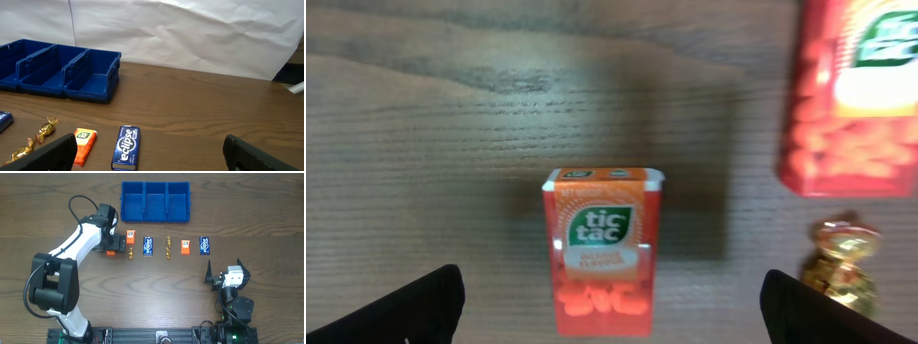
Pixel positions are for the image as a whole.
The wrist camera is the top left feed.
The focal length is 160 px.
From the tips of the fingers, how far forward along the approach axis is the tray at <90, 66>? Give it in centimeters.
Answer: 36.2 cm
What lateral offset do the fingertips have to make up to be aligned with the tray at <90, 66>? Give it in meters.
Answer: left by 0.189 m
